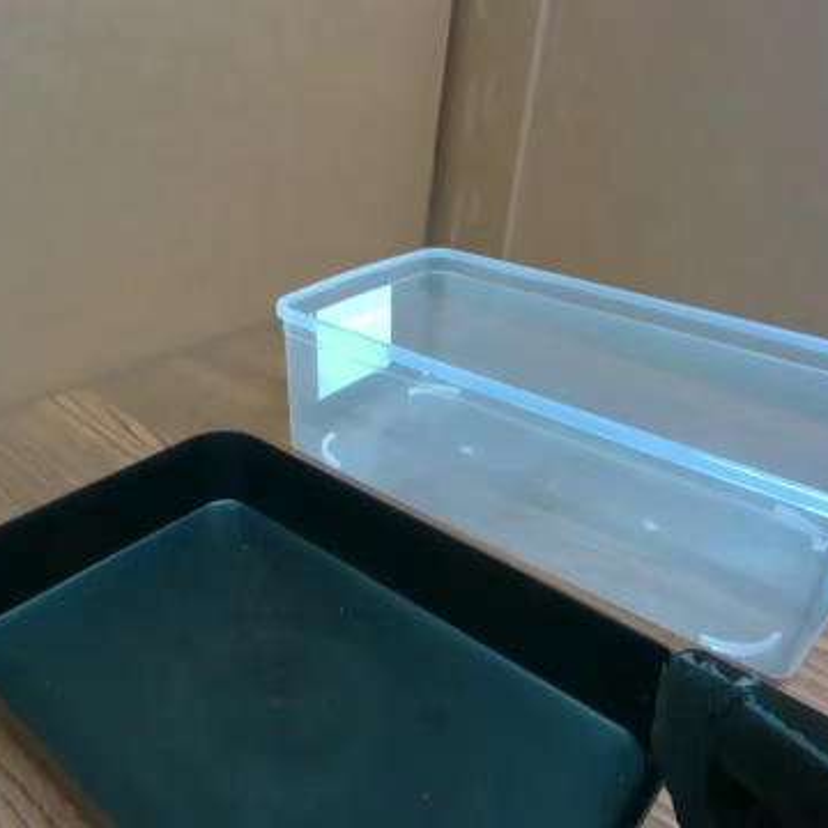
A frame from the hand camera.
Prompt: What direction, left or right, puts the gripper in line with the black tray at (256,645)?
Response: left

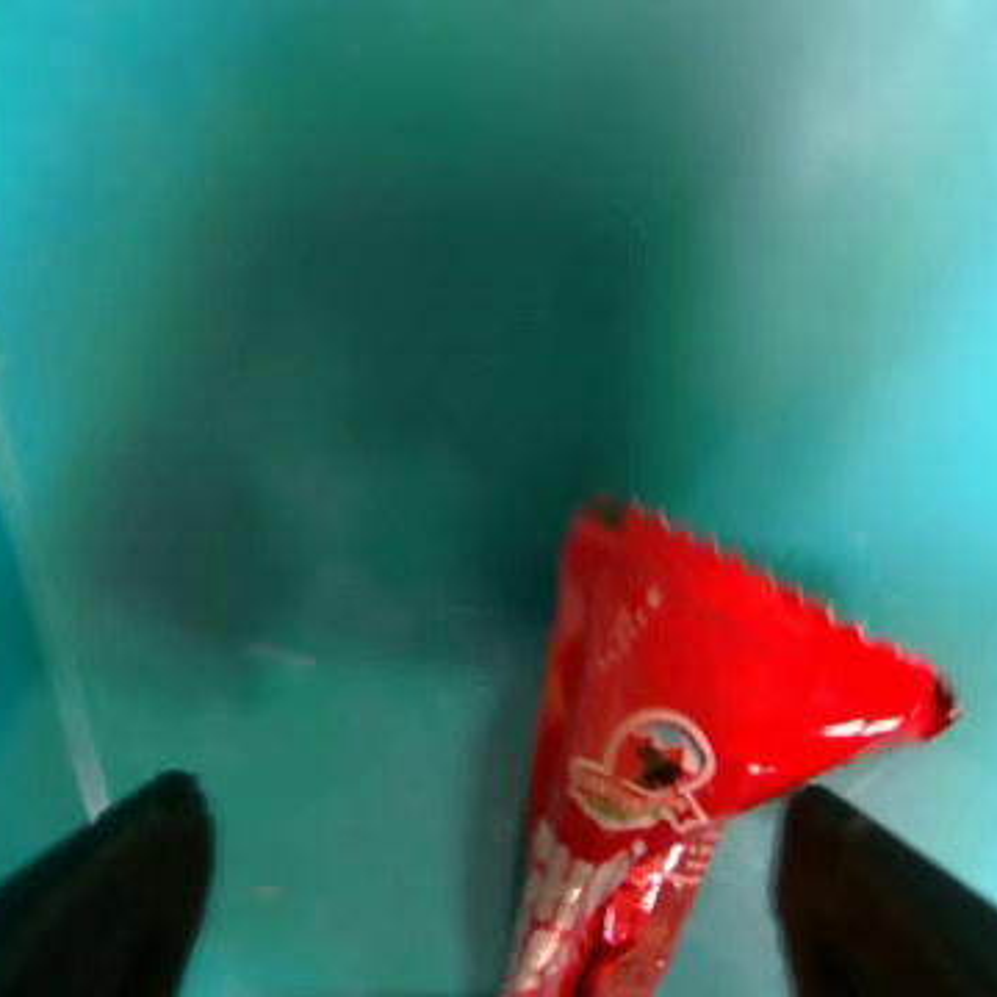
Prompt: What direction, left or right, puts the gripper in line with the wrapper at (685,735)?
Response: right

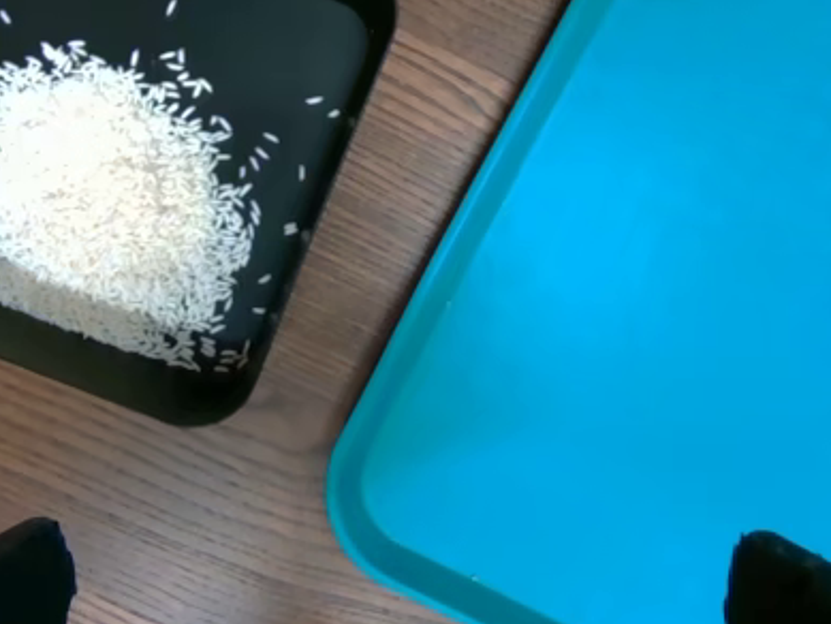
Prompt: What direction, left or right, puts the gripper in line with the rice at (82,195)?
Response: left

